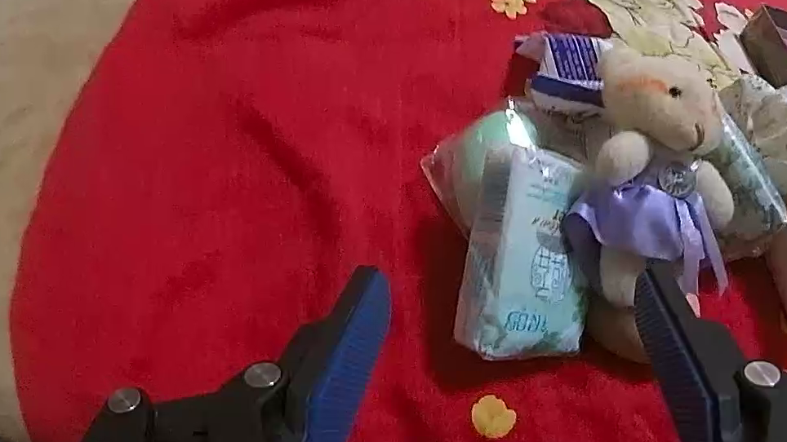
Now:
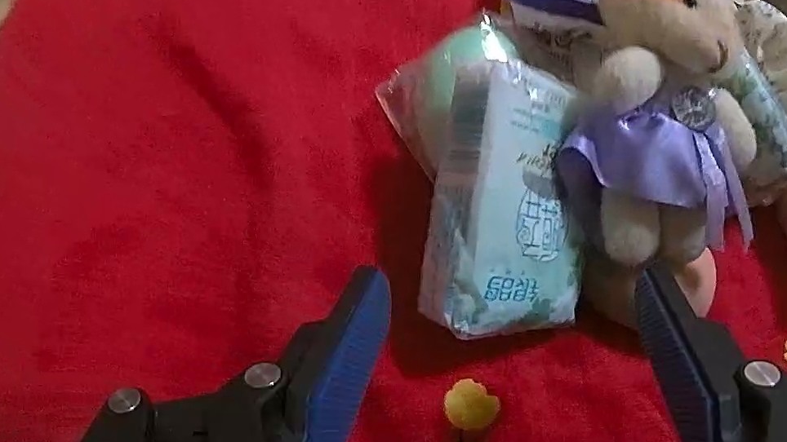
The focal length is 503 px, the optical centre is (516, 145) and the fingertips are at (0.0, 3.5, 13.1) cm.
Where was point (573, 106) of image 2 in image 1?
[578, 180]
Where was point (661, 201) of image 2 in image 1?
[647, 256]
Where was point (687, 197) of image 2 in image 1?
[668, 253]
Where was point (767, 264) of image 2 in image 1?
[754, 306]
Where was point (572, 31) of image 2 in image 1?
[583, 112]
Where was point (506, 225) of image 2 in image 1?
[523, 273]
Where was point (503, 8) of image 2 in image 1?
[526, 92]
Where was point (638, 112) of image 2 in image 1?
[630, 184]
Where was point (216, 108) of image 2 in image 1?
[286, 172]
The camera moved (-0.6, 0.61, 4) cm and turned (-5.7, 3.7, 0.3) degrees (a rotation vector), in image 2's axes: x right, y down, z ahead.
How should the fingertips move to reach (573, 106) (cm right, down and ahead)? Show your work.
In image 1: (578, 180)
Lens distortion: small
With the camera's turn undone = (578, 180) rotated by (5.7, -3.7, -0.3) degrees = (545, 130)
Parallax in x = 545 − 573 = -28 px
Pixels from centre = 545 − 516 = 29 px
Depth = (focal length × move right − pixels from centre × move ahead) ÷ parallax = (503 × (-0.6) − 29 × 4) ÷ (-28) = (-301.8 − 116) ÷ (-28) = -417.8 ÷ (-28) = 14.9 cm
Right of the camera = (x − centre x) × depth ÷ focal length = (573 − 516) × 14.9 ÷ 503 = 1.7 cm
Down from the camera = (y − centre y) × depth ÷ focal length = (106 − 145) × 14.9 ÷ 503 = -1.2 cm
From the fingertips = (right, down, depth) − fingertips = (1.7, -1.2, 14.9) − (0.0, 3.5, 13.1) = (1.7, -4.7, 1.8) cm
Between the fingers? no
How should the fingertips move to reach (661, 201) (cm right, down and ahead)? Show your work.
In image 1: (647, 256)
Lens distortion: small
With the camera's turn undone = (647, 256) rotated by (5.7, -3.7, -0.3) degrees = (611, 203)
Parallax in x = 611 − 661 = -50 px
Pixels from centre = 611 − 516 = 95 px
Depth = (focal length × move right − pixels from centre × move ahead) ÷ parallax = (503 × (-0.6) − 95 × 4) ÷ (-50) = (-301.8 − 380) ÷ (-50) = -681.8 ÷ (-50) = 13.6 cm
Right of the camera ≈ 4.1 cm
Down from the camera ≈ 1.6 cm
From the fingertips = (right, down, depth) − fingertips = (4.1, 1.6, 13.6) − (0.0, 3.5, 13.1) = (4.1, -1.9, 0.5) cm
Between the fingers? maybe
